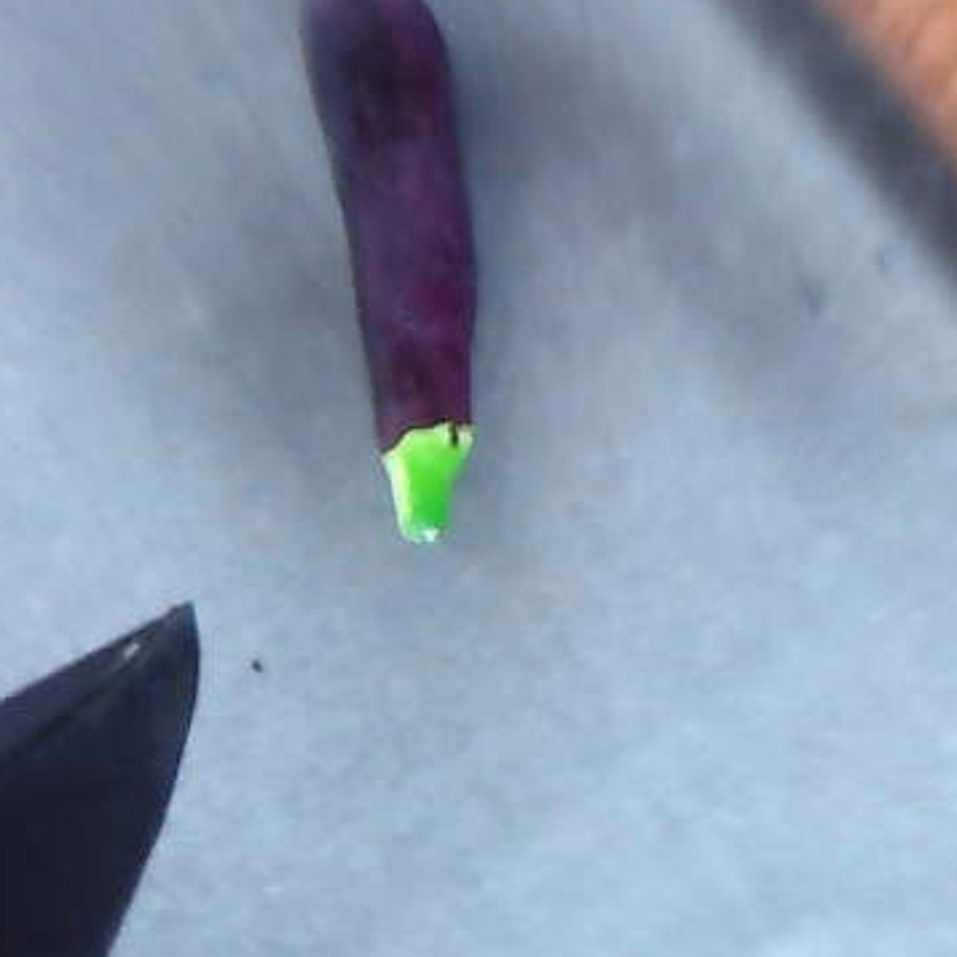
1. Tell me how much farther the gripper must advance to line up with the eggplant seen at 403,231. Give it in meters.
0.225 m
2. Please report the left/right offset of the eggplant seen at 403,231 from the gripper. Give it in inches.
left 2.2 in
